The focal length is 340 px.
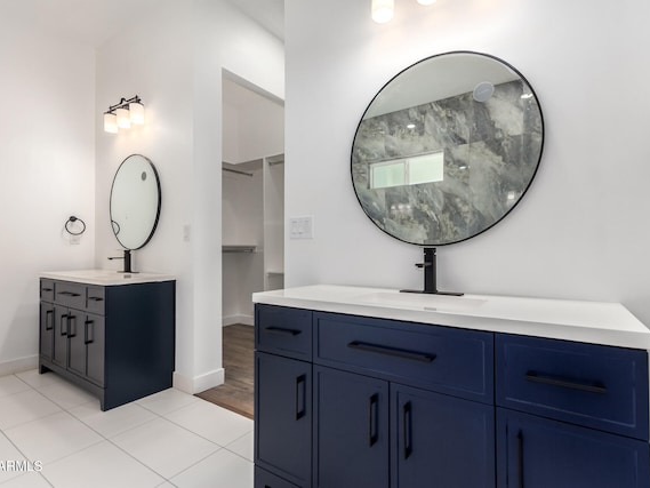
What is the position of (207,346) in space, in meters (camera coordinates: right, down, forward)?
(-0.92, 0.80, 2.66)

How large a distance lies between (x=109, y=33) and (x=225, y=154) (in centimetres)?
174

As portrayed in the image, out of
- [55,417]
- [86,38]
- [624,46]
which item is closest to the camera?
[624,46]

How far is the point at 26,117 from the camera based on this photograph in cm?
311

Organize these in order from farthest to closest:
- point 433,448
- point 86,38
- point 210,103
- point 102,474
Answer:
point 86,38 > point 210,103 > point 102,474 > point 433,448

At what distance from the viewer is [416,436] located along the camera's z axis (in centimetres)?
105

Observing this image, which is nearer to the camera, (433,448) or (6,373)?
(433,448)

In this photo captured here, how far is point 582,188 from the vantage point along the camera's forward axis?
1.27 m

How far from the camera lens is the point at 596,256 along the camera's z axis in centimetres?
124

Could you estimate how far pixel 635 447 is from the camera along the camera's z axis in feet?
2.53

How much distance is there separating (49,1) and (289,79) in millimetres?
2382

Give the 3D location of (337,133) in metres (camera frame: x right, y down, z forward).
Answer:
(0.07, -0.62, 1.90)

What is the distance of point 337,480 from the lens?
1205 millimetres

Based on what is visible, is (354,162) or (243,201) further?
(243,201)

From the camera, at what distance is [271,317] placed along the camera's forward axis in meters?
1.43

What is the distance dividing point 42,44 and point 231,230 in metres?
2.65

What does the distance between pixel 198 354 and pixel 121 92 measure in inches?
101

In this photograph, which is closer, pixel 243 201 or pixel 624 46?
pixel 624 46

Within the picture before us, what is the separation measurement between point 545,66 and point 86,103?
400 centimetres

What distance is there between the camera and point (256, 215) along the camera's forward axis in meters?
4.71

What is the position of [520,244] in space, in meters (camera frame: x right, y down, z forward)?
(0.80, 0.00, 1.39)

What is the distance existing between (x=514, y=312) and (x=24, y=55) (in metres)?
4.33

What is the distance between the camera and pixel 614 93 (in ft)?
4.02
